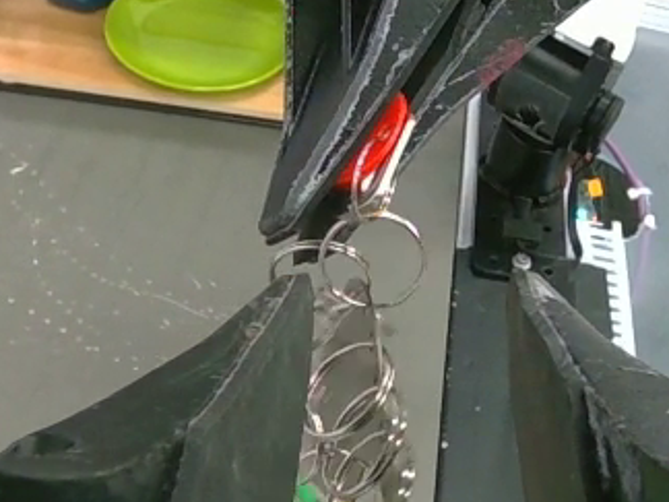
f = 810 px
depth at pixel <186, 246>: 55.4 centimetres.
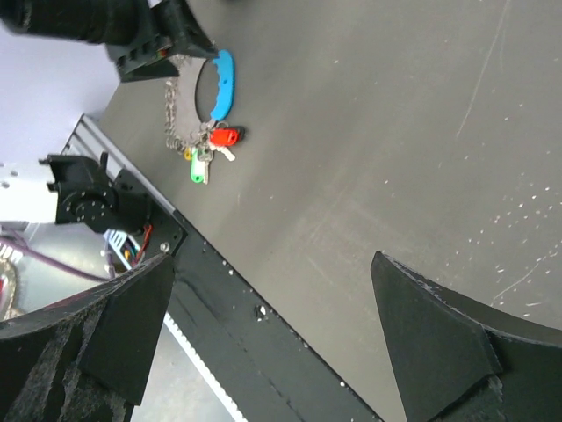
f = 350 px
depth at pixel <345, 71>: 41.3 centimetres.
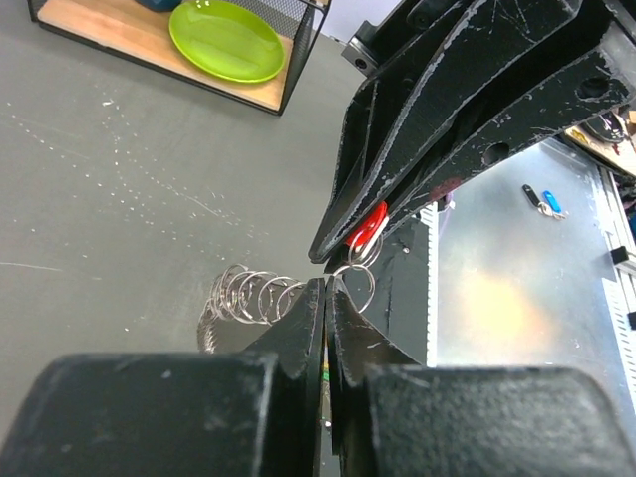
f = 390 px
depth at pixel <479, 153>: 13.4 centimetres.
